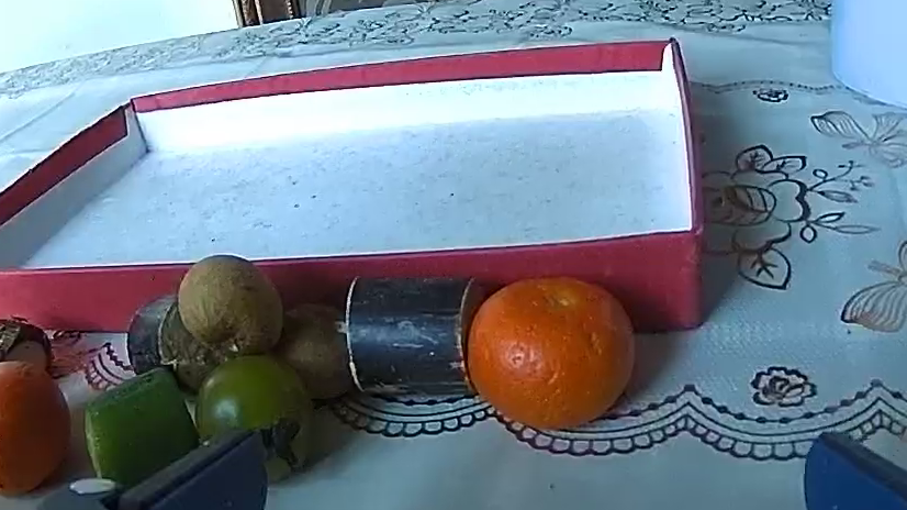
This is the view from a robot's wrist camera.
The breadth of the large orange at 549,347 is about 44 millimetres.
From where the picture was taken, the large orange at 549,347 is about 205 millimetres away.
From the viewpoint of this photo, the green tomato-like fruit at 250,392 is 201 millimetres away.
